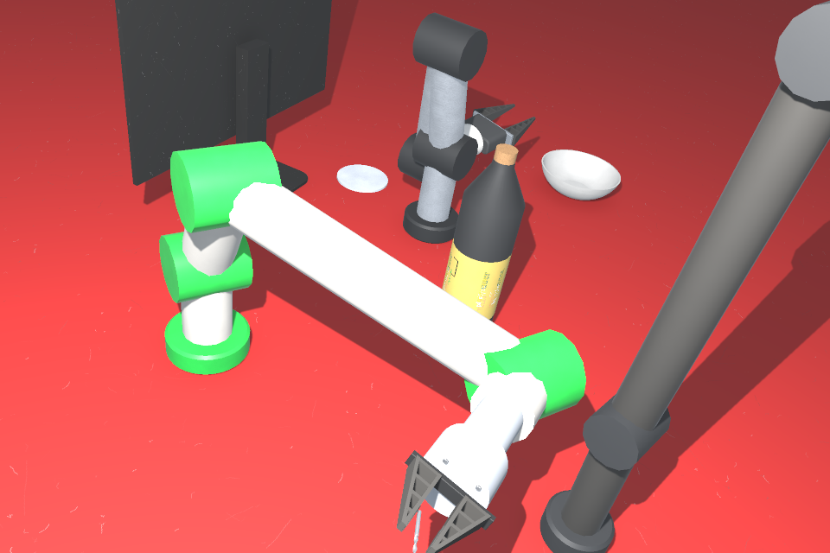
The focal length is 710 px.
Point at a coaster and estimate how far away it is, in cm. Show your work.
Location: (362, 178)
Endpoints: (337, 178), (386, 178)
Size in the image = 386 - 337 = 49 px
True size ≈ 10.1 cm
Distance = focal length * true size / size in the image = 710 * 10.1 / 49 = 146.3 cm
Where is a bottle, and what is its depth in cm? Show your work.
Location: (486, 234)
Endpoints: (457, 220), (515, 237)
Size in the image = sqrt((515 - 457)^2 + (237 - 220)^2) = 60 px
True size ≈ 8.4 cm
Distance = focal length * true size / size in the image = 710 * 8.4 / 60 = 99.4 cm
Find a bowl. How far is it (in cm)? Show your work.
Location: (579, 174)
Endpoints: (542, 166), (617, 185)
Size in the image = sqrt((617 - 542)^2 + (185 - 166)^2) = 77 px
True size ≈ 16.5 cm
Distance = focal length * true size / size in the image = 710 * 16.5 / 77 = 152.1 cm
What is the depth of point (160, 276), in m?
1.113
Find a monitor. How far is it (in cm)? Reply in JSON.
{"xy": [215, 73], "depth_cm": 115.1}
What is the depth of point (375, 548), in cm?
80.3
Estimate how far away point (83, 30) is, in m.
1.825
